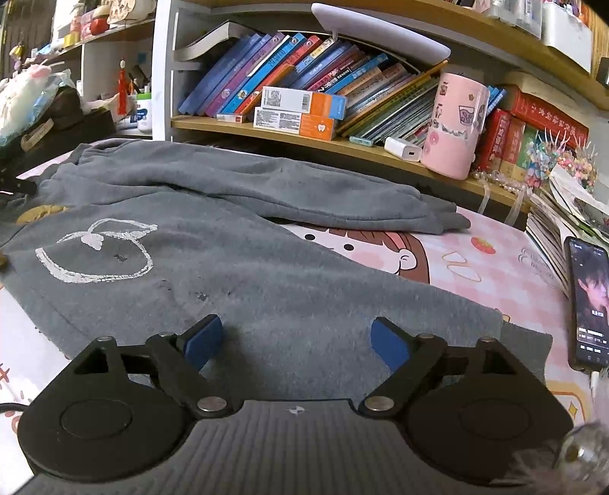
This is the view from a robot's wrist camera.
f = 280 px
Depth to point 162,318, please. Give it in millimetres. Close to 138 millimetres.
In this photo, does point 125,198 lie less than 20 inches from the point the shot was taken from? Yes
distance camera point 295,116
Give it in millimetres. Its depth is about 447 millimetres.
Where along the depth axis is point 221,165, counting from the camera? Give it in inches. Somewhere near 13.8 inches.
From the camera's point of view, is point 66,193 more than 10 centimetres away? Yes
